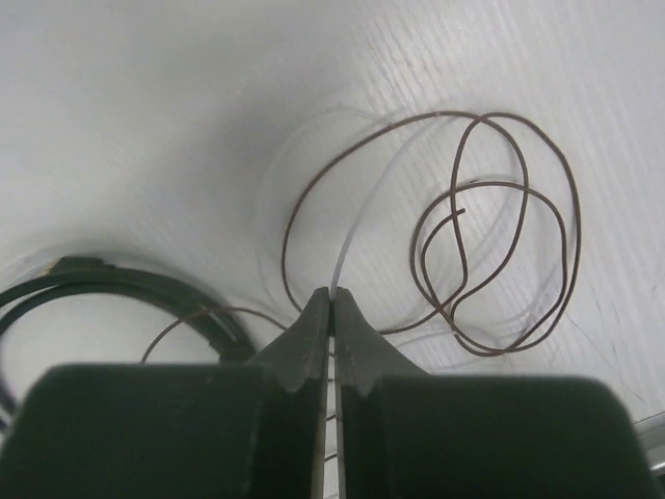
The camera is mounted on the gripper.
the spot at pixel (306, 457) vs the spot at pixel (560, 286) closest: the spot at pixel (306, 457)
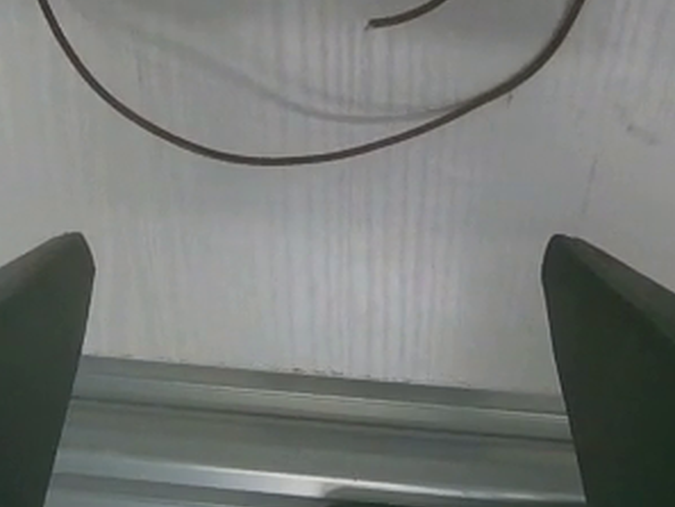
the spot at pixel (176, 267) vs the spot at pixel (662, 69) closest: the spot at pixel (662, 69)
